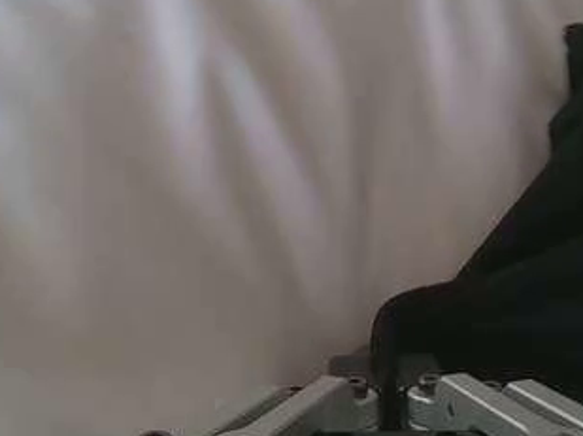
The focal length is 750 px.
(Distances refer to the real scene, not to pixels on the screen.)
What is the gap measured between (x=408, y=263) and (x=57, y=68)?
0.410 ft

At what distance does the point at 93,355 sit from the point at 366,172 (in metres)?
0.104

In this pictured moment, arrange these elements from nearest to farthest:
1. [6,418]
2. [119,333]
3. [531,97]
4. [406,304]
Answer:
1. [6,418]
2. [119,333]
3. [406,304]
4. [531,97]

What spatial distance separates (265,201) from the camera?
0.703ft

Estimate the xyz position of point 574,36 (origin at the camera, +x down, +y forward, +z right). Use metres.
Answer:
(-0.078, 0.309, 0.121)

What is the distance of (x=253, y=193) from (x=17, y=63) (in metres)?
0.087

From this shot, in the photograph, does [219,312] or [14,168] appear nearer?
[219,312]

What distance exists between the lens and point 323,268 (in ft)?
0.661

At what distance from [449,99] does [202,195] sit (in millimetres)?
113

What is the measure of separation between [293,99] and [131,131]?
5.7cm

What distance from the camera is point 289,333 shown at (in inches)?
7.25

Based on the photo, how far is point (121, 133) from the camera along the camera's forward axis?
223 mm

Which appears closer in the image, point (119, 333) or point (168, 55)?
point (119, 333)

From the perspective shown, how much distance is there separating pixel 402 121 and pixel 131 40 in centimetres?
9.7

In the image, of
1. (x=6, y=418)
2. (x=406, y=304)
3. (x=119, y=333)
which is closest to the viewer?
(x=6, y=418)

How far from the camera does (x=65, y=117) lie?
0.222 metres

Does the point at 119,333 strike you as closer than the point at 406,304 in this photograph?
Yes

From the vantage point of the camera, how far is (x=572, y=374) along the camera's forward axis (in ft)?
0.690

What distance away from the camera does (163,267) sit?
0.191 m

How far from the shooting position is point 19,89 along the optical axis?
228 mm

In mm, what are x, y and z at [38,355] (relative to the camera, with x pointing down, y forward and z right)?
(30, 166, -55)

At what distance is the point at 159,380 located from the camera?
6.62 inches

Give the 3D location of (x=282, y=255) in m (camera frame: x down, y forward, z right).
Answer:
(0.010, 0.201, -0.002)
